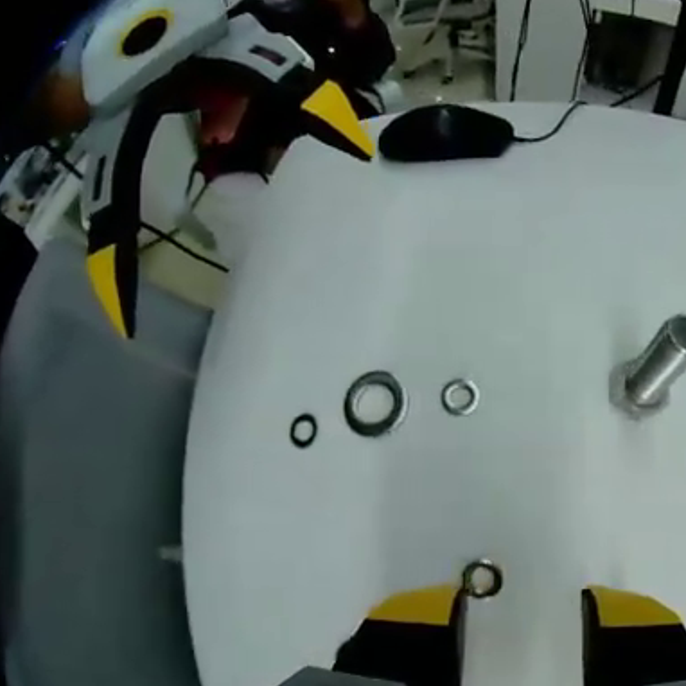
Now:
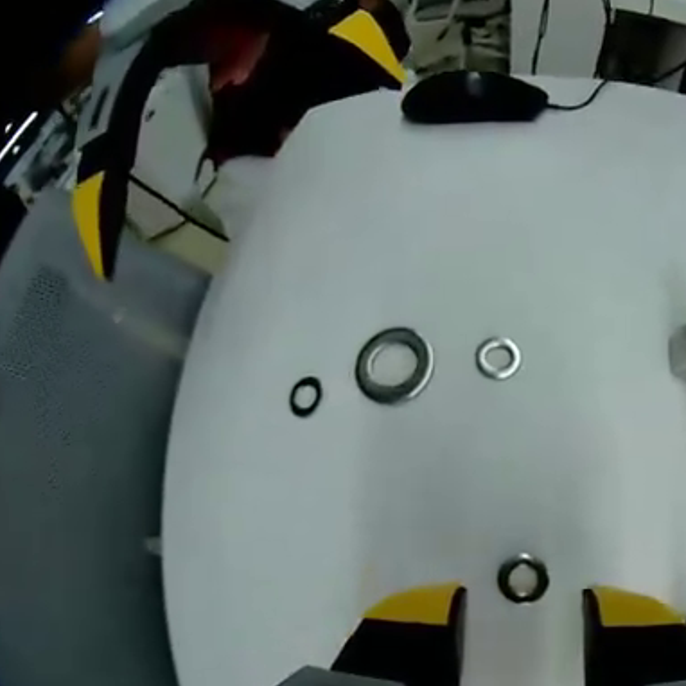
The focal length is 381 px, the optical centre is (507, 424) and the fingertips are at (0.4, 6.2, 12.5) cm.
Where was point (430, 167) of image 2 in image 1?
[402, 211]
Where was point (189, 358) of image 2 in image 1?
[198, 390]
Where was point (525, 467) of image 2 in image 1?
[485, 490]
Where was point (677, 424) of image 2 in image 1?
[617, 450]
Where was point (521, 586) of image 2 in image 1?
[479, 584]
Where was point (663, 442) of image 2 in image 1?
[602, 466]
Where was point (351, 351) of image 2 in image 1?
[339, 391]
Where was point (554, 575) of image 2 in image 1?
[507, 576]
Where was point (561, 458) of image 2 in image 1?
[515, 482]
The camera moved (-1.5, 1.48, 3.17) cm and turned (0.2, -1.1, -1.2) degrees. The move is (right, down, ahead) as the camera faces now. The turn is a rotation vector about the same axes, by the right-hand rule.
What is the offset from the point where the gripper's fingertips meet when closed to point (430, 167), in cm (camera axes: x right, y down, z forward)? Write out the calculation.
In image 1: (402, 211)
Lens distortion: too large to triangulate
Estimated depth ≈ 20.1 cm
Right of the camera ≈ -5.0 cm
Down from the camera ≈ -16.5 cm
Offset = (right, down, depth) − fingertips = (-5.0, -16.5, 20.1) − (0.4, 6.2, 12.5) = (-5.4, -22.7, 7.6) cm
Between the fingers? no
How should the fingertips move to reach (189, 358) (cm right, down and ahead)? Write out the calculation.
In image 1: (198, 390)
Lens distortion: too large to triangulate
Estimated depth ≈ 16.7 cm
Right of the camera ≈ -19.2 cm
Down from the camera ≈ -4.0 cm
Offset = (right, down, depth) − fingertips = (-19.2, -4.0, 16.7) − (0.4, 6.2, 12.5) = (-19.6, -10.2, 4.2) cm
Between the fingers? no
